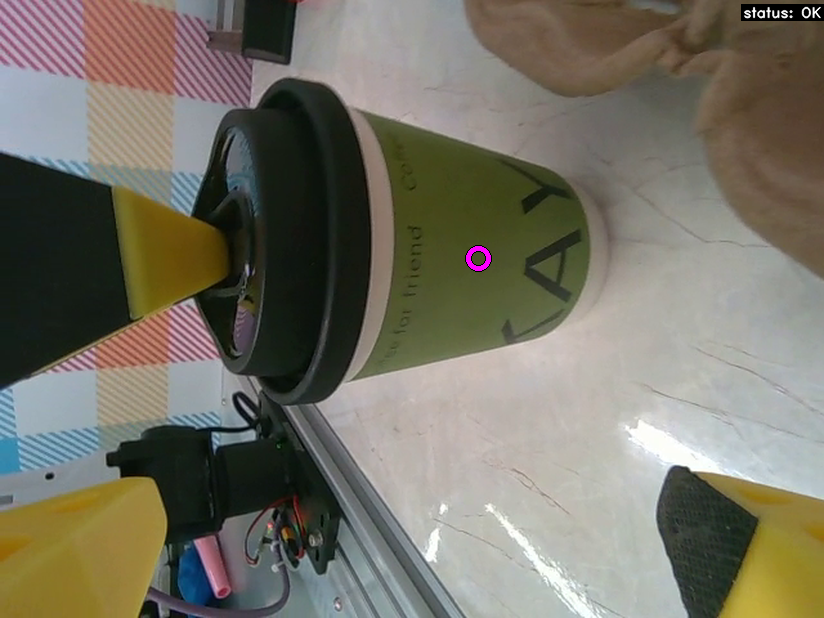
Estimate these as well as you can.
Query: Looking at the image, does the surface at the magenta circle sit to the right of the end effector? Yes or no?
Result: yes
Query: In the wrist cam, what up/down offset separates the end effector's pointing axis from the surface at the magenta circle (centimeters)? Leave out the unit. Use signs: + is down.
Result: -2.6
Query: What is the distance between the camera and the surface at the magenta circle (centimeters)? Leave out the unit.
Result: 13.2
